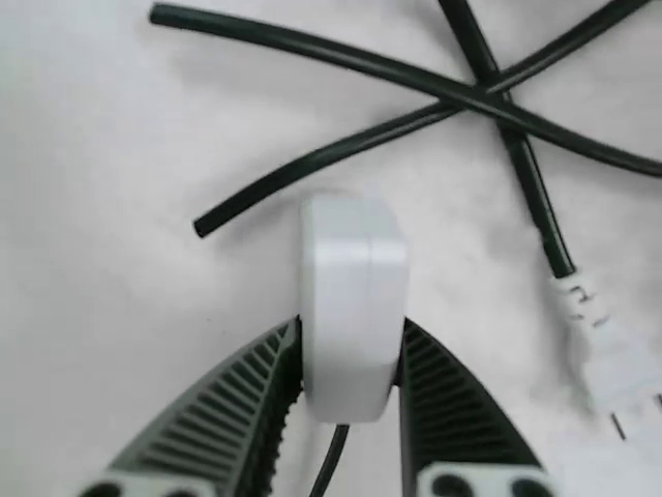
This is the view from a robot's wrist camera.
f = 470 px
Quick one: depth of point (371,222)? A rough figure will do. Depth: 10 centimeters.
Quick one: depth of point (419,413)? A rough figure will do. Depth: 9 centimeters.
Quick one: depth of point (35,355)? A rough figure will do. Depth: 14 centimeters.
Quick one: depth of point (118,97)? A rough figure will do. Depth: 11 centimeters.
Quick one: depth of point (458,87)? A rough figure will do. Depth: 10 centimeters.
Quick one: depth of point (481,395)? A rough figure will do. Depth: 10 centimeters.
